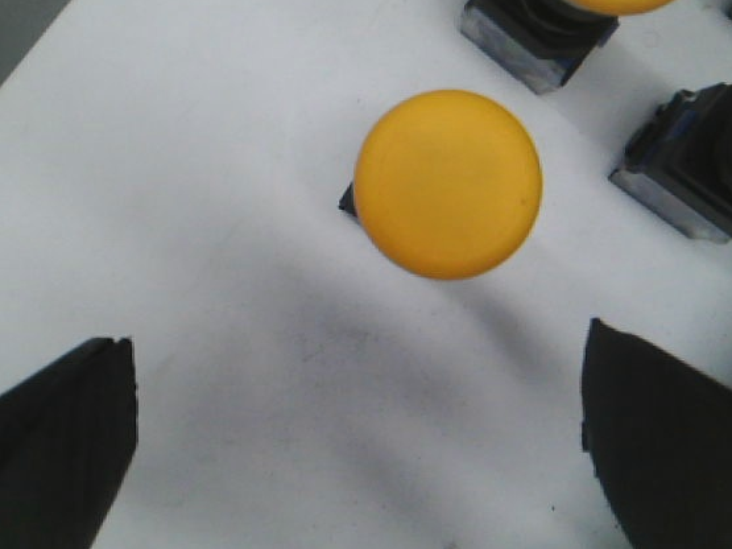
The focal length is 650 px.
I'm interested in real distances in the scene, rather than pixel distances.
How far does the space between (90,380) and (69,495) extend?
0.015m

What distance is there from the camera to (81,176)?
201mm

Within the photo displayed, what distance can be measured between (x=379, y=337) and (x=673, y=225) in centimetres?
9.9

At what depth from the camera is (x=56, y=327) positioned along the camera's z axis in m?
0.203

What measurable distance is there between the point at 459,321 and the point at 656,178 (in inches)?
2.78

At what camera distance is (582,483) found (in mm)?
211

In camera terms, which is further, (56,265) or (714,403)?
(56,265)

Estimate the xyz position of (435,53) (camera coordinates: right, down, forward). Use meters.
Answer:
(0.022, -0.070, 0.202)

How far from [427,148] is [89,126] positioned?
12.4cm

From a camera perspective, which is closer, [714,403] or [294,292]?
[714,403]

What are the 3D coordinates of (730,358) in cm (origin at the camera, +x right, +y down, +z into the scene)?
(11.5, 2.6, 21.0)

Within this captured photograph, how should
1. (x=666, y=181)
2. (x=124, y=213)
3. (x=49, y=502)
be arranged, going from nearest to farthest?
1. (x=49, y=502)
2. (x=666, y=181)
3. (x=124, y=213)

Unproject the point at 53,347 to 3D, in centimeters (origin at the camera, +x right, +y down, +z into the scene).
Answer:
(-9.7, 2.3, 20.4)

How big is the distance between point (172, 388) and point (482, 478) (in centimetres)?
10.1

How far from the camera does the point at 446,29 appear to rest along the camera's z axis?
202mm

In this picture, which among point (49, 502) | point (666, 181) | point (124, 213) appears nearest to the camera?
point (49, 502)

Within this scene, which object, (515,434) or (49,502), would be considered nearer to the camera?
(49,502)

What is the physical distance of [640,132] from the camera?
8.01 inches

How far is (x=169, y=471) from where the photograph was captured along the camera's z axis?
20.7 cm

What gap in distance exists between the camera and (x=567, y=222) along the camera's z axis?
0.206 m

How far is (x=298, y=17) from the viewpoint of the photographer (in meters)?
0.201

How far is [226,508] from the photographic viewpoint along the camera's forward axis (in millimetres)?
208

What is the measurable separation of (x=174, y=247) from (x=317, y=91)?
0.219ft
